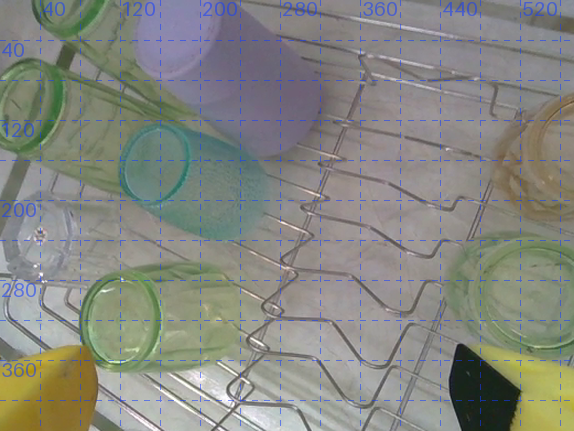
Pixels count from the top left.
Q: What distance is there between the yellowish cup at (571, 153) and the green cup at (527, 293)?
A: 0.074 meters
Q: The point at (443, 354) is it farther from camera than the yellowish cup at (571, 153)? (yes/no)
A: yes
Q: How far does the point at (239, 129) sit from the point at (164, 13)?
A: 0.086 meters
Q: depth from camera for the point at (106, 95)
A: 0.282 meters
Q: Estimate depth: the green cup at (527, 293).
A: 0.212 meters
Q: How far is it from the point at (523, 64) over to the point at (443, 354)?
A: 0.217 meters
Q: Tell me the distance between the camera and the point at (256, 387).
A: 0.350 meters
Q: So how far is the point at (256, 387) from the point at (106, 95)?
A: 0.249 meters
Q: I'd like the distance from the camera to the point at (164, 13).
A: 0.233 meters
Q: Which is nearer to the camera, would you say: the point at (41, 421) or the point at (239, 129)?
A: the point at (41, 421)
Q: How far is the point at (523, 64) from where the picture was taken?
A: 0.318 meters
